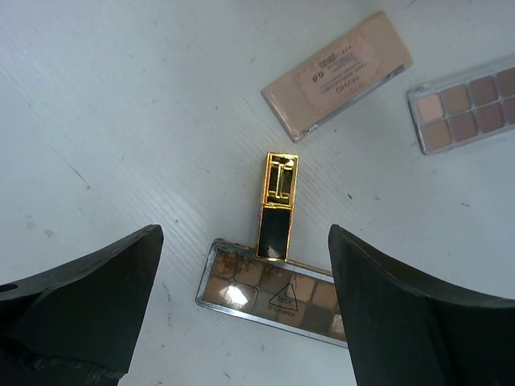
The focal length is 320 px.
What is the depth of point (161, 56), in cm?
23.0
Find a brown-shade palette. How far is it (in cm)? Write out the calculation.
Location: (463, 108)
Edges: (458, 76), (479, 138)
Span in pixels = sqrt((479 - 458)^2 + (138 - 76)^2) = 65 px
Physical span: about 4.9 cm
Distance from the camera = focal length * physical span / span in pixels = 320 * 4.9 / 65 = 24.1 cm
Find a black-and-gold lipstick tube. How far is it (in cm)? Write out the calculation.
Location: (278, 197)
Edges: (271, 260), (282, 153)
Span in pixels = sqrt((282 - 271)^2 + (260 - 153)^2) = 108 px
Physical span: about 7.3 cm
Distance from the camera = focal length * physical span / span in pixels = 320 * 7.3 / 108 = 21.6 cm
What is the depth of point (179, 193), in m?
0.239
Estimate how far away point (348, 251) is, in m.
0.119
